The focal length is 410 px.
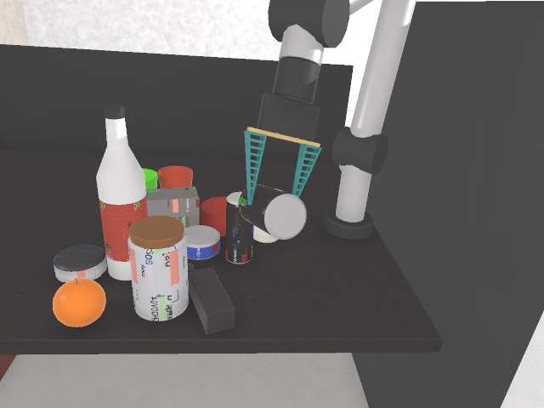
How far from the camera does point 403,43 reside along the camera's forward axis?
0.81m

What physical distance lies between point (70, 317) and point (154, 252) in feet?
0.50

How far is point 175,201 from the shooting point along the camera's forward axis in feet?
2.71

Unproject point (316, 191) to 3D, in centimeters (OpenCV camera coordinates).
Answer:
(12.4, -3.4, 114.2)

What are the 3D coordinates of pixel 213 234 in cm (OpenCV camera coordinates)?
(-11.7, 6.1, 82.9)

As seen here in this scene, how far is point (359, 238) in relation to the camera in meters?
0.91

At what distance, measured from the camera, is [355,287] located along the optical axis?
75.8cm

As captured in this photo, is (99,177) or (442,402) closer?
(99,177)

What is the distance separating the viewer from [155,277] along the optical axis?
1.975ft

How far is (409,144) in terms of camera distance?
1080mm

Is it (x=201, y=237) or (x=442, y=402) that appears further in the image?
(x=442, y=402)

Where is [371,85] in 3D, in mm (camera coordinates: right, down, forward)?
(198, -235, 818)

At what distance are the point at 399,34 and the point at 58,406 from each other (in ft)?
4.56

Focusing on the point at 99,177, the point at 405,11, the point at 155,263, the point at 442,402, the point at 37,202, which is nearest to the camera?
the point at 155,263

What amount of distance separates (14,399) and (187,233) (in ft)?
3.11

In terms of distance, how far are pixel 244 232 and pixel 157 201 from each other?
19.1 centimetres

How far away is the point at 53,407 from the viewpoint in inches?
49.62

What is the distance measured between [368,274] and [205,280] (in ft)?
1.05

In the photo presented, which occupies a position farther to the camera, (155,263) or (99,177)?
(99,177)

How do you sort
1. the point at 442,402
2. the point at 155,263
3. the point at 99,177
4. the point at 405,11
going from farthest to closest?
1. the point at 442,402
2. the point at 405,11
3. the point at 99,177
4. the point at 155,263

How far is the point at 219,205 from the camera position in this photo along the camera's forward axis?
3.133 feet

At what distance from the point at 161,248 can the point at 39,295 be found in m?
0.26

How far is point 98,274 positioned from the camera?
0.72 m
